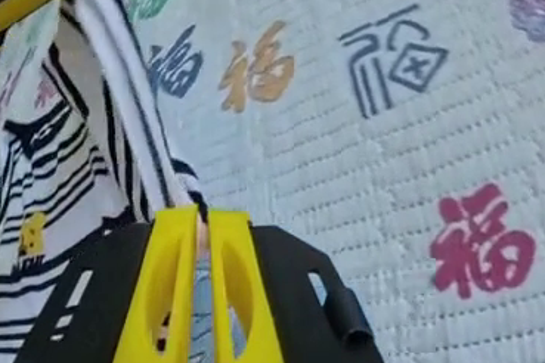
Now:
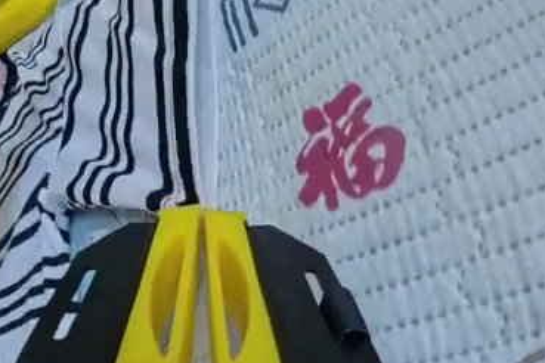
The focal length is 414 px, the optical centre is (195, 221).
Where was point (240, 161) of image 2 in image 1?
[368, 233]
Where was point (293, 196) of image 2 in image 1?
[425, 280]
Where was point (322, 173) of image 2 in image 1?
[456, 263]
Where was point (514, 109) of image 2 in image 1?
out of view
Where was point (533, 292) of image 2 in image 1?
out of view
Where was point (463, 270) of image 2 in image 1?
out of view
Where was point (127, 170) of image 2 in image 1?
hidden
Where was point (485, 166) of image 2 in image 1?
out of view
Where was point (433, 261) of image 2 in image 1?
out of view
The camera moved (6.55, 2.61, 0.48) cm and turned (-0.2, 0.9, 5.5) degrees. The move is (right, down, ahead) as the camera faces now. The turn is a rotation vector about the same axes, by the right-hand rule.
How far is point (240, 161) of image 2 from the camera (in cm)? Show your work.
Match in image 1: (368, 233)
Lens distortion: too large to triangulate
Estimated depth ≈ 19.7 cm
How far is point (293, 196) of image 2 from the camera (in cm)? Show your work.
Match in image 1: (425, 280)
Lens distortion: too large to triangulate
Estimated depth ≈ 17.1 cm
